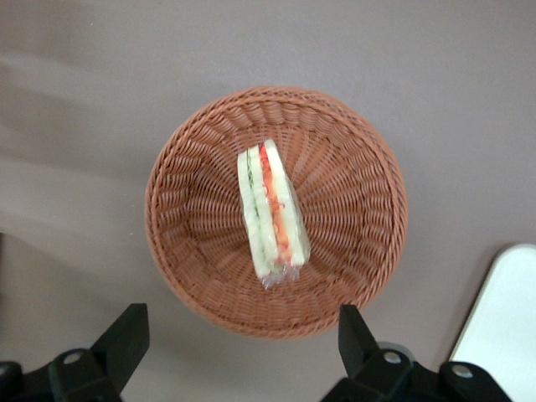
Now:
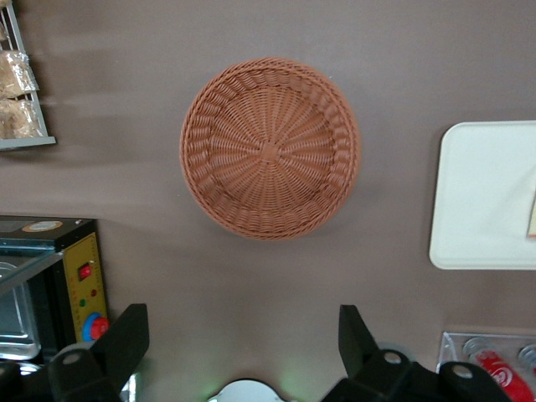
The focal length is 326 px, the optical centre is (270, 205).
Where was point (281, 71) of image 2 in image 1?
[328, 117]
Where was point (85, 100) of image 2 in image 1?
[28, 64]
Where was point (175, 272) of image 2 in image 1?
[98, 331]
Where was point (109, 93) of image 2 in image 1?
[68, 65]
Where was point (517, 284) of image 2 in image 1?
out of view
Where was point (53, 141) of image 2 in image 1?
out of view
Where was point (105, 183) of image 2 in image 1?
[29, 189]
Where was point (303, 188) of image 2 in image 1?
[305, 272]
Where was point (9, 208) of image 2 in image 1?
out of view
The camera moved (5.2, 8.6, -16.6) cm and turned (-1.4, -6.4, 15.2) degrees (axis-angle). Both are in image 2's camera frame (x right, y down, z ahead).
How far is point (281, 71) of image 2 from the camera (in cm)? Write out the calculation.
Match in image 1: (328, 117)
Lens distortion: small
With the camera's turn undone = (328, 117) rotated by (1.4, 6.4, -15.2) degrees = (339, 89)
Shift in x = 339 - 281 = 58 px
Pixels from centre = 339 - 270 = 69 px
Depth = (focal length · move right - pixels from centre · move ahead) / shift = (326 · 5.2 - 69 · (-16.6)) / 58 = (1695.2 - (-1145.4)) / 58 = 2840.6 / 58 = 49.0 cm
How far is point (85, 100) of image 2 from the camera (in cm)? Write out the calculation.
Match in image 1: (28, 64)
Lens distortion: small
With the camera's turn undone = (28, 64) rotated by (1.4, 6.4, -15.2) degrees = (52, 125)
Shift in x = 52 - 85 = -33 px
Pixels from centre = 52 - 270 = -218 px
Depth = (focal length · move right - pixels from centre · move ahead) / shift = (326 · 5.2 - (-218) · (-16.6)) / (-33) = (1695.2 - 3618.8) / (-33) = -1923.6 / (-33) = 58.3 cm
